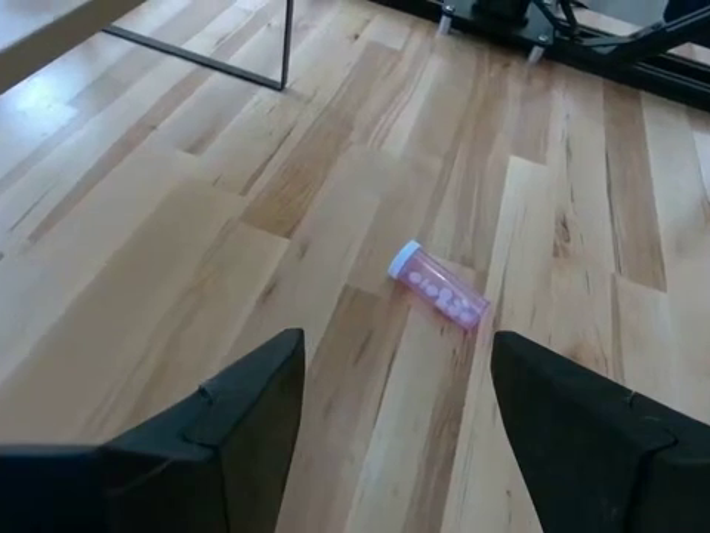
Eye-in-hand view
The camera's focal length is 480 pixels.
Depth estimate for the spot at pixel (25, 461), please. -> roughly 35 mm
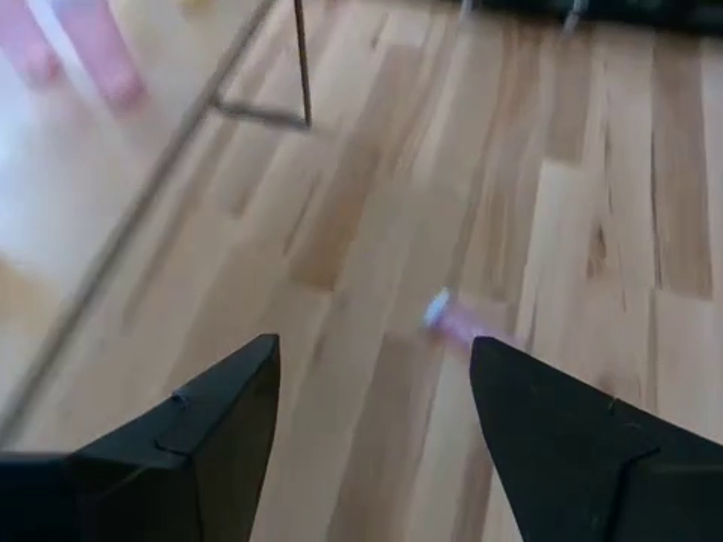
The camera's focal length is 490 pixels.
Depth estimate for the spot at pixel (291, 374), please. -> roughly 331 mm
